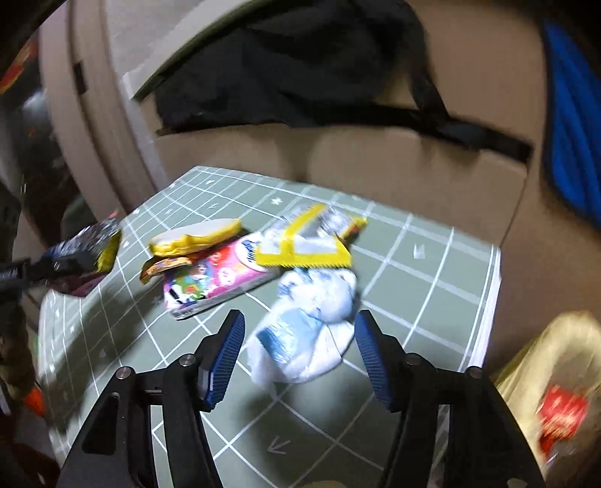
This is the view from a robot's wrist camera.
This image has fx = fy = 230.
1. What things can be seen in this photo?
A green gridded mat with several wrappers, a pink packet and a crumpled white-and-blue item on it, plus a lined bin, a black bag and gripper fingers.
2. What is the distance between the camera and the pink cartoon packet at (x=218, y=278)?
7.6 inches.
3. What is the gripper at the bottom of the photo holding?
Nothing, its fingers are open
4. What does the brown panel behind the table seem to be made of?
Cardboard, by its look
